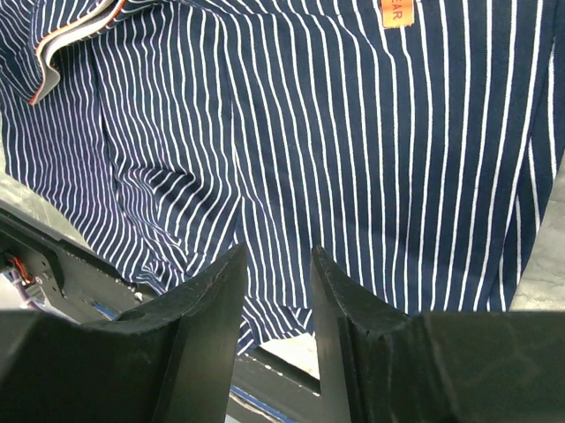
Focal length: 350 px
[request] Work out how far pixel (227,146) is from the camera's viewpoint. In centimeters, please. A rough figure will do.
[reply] About 18 cm.
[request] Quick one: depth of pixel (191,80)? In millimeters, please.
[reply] About 169 mm.
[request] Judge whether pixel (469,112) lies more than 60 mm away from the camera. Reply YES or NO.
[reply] YES.
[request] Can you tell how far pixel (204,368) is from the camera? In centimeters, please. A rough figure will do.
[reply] About 8 cm.
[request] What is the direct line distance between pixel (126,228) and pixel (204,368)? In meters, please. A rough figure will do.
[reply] About 0.21 m.
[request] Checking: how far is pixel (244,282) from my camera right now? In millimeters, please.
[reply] About 148 mm.
